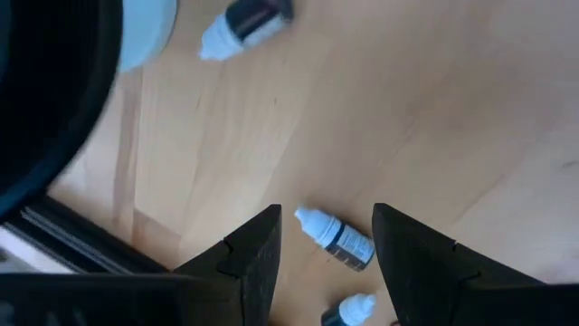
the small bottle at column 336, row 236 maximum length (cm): 5
